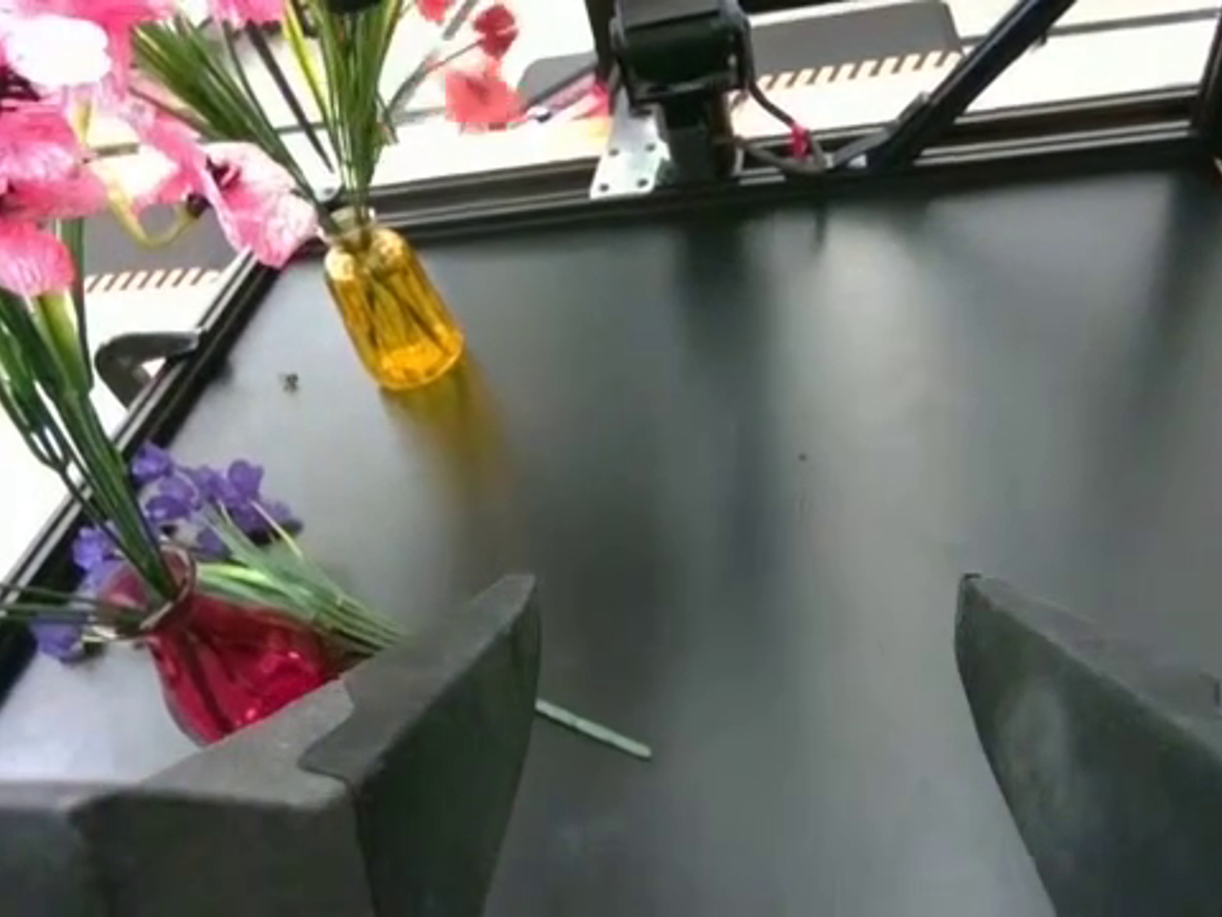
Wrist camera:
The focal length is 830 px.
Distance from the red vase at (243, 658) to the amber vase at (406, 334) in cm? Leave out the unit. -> 23.2
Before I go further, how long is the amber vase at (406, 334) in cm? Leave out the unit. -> 11.4
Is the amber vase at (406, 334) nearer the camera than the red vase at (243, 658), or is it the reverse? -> red vase
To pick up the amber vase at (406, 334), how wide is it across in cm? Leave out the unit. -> 5.8
